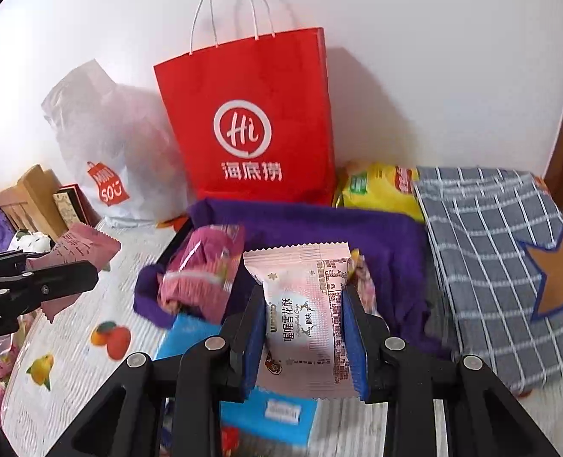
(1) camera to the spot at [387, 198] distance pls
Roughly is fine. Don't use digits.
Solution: three hundred sixty-four millimetres
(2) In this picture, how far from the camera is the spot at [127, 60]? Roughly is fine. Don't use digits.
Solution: three hundred seventy-three millimetres
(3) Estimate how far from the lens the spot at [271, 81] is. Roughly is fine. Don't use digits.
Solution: two hundred seventy-one millimetres
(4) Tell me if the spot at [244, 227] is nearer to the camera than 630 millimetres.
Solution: yes
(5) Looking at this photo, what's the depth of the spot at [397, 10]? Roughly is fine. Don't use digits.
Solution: two hundred forty-nine millimetres
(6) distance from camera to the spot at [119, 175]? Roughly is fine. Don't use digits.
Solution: three hundred seventy-eight millimetres
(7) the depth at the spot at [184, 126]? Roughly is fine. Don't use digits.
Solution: three hundred forty-five millimetres
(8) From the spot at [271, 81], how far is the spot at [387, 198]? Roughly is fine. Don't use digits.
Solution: two hundred thirty-one millimetres
